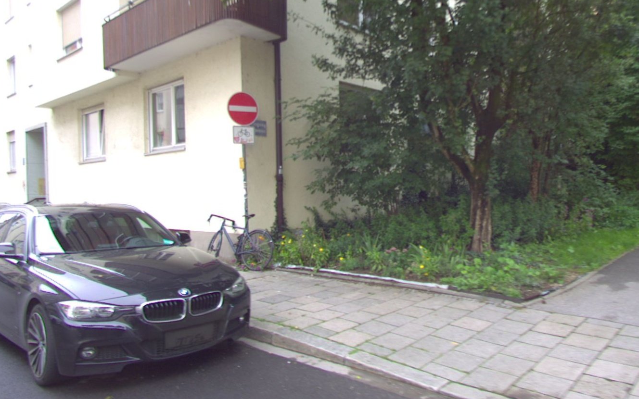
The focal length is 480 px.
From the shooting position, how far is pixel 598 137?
968cm

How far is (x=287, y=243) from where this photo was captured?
8.78 meters

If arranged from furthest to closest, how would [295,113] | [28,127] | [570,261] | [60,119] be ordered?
[28,127]
[60,119]
[295,113]
[570,261]

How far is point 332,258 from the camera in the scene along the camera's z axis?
841 centimetres

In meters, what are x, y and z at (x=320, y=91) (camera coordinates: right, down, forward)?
(0.03, -2.29, 10.44)

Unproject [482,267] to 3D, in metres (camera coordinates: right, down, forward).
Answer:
(2.43, 0.98, 6.98)

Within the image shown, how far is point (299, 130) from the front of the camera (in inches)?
394

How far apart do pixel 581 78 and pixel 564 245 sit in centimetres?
294

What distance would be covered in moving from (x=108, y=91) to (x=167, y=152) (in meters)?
3.28

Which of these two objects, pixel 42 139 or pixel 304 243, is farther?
pixel 42 139

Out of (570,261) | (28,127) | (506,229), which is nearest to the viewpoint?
(570,261)

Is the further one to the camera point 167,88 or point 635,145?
point 635,145

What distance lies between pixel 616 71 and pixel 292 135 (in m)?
6.45

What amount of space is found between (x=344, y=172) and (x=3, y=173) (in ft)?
56.5

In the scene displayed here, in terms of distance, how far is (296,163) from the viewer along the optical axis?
992cm

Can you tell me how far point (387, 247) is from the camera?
28.2ft

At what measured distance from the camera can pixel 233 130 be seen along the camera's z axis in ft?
30.1

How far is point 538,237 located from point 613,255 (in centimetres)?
122

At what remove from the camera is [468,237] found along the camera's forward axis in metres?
7.85

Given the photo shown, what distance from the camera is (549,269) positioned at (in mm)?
7041

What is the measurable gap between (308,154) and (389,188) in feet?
8.41

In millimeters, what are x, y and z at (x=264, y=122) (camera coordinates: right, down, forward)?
(-1042, -1438, 9296)

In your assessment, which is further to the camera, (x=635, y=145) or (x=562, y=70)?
(x=635, y=145)
